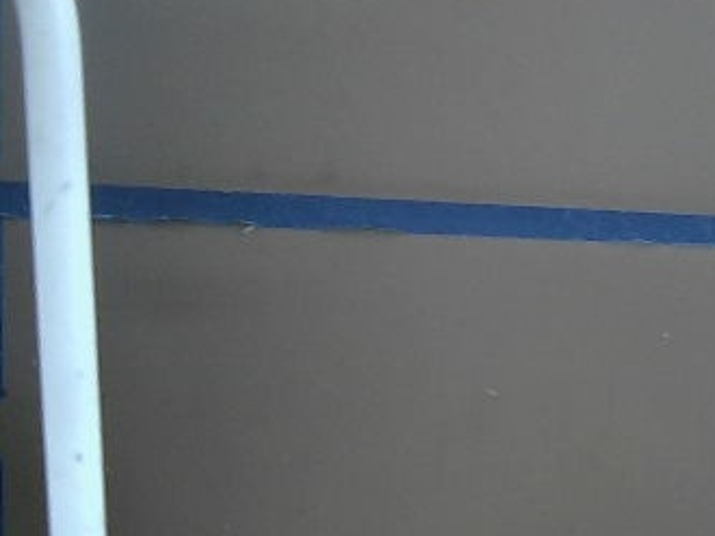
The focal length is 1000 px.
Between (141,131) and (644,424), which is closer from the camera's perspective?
(141,131)

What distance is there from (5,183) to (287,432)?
0.331ft

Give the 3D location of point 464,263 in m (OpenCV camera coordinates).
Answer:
(0.032, -0.001, 0.296)

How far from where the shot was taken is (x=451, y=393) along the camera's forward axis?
297 millimetres

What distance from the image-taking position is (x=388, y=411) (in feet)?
0.968

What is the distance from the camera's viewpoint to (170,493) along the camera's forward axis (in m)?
0.288

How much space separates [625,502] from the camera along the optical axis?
30.6 cm

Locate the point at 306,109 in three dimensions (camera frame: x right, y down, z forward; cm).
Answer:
(-1.4, -4.4, 28.8)

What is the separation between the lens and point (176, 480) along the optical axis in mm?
288

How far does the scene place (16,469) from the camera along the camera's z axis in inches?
11.13

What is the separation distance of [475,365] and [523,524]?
0.171 ft

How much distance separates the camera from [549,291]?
0.300 meters

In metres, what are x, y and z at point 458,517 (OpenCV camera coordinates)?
(0.030, 0.075, 0.299)

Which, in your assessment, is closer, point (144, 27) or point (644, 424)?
point (144, 27)

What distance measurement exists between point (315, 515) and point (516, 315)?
0.084m

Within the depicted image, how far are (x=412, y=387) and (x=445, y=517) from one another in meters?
0.041

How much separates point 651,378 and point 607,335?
0.021m

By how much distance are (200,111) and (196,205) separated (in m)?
0.026

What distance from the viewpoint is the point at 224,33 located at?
284 mm

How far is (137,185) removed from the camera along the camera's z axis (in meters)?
0.283
